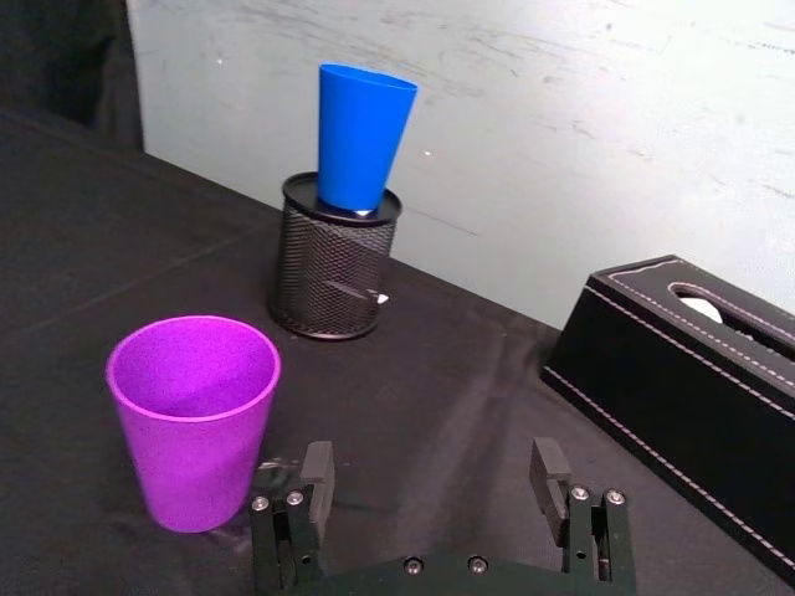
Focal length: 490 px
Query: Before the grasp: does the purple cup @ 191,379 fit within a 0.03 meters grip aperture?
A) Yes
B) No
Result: B
